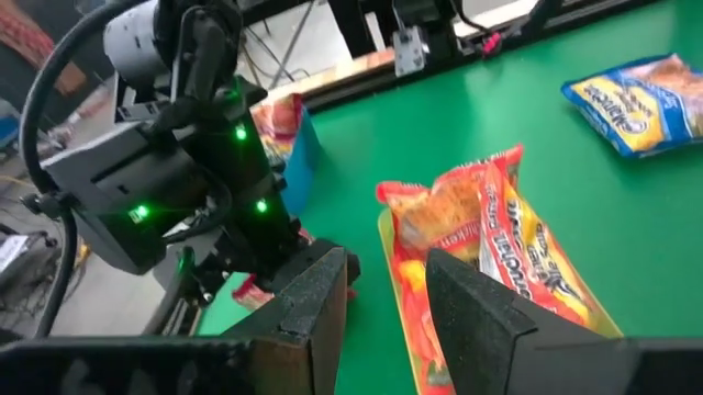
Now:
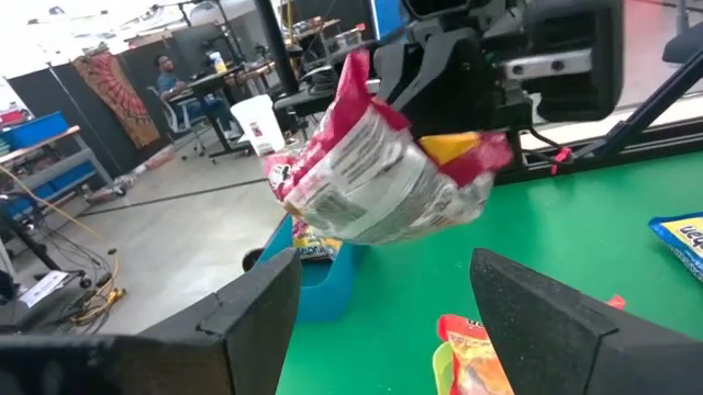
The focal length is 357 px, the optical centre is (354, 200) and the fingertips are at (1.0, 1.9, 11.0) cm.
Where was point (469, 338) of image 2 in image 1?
[403, 197]
